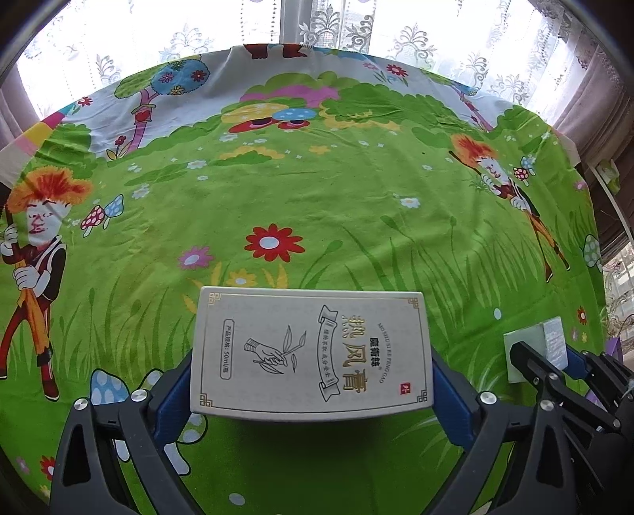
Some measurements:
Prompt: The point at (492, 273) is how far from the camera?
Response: 0.177 m

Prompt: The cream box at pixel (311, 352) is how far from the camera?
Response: 0.087 m

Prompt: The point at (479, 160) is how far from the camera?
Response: 0.269 m

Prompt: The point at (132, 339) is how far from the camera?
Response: 0.129 m

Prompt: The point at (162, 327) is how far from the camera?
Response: 0.135 m

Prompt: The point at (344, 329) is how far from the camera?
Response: 0.092 m

